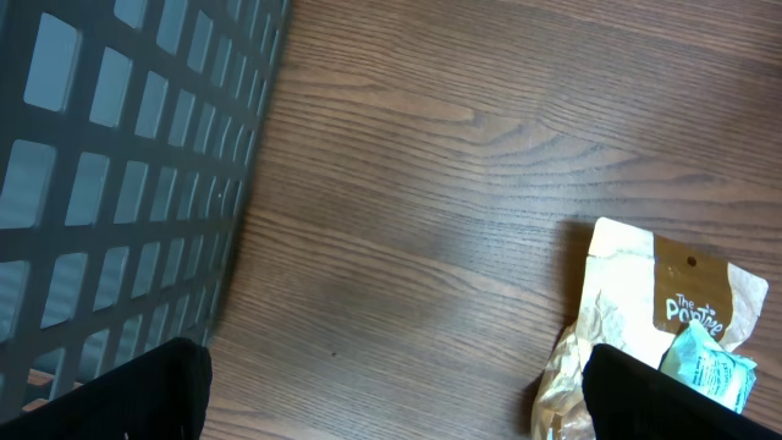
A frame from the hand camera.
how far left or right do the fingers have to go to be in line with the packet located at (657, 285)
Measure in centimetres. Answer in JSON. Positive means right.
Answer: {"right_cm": 17.6}
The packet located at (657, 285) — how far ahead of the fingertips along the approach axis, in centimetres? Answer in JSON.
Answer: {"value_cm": 14.4}
